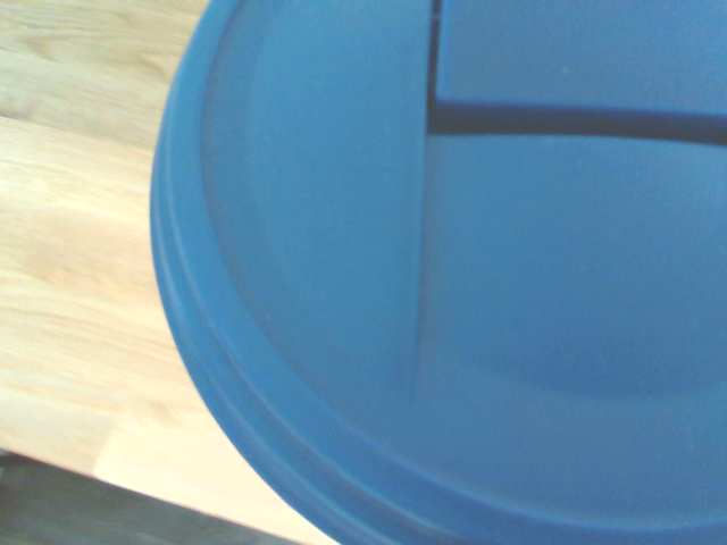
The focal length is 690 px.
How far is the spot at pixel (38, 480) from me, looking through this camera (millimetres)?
I'd estimate 1141 millimetres.
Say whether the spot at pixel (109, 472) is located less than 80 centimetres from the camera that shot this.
Yep.
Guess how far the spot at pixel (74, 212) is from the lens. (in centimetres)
The spot at pixel (74, 212) sits about 44.2 centimetres away.
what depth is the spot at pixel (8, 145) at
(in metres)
Maybe 0.462 metres.
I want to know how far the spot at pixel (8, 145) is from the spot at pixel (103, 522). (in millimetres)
Just about 832 millimetres.
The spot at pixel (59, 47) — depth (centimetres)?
Depth: 48.6 centimetres.
